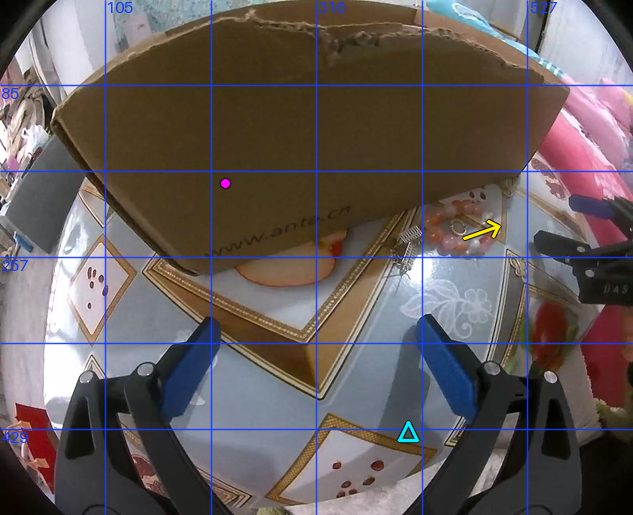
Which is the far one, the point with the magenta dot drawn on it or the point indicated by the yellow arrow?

The point indicated by the yellow arrow.

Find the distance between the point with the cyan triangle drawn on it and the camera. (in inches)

~3.5 inches.

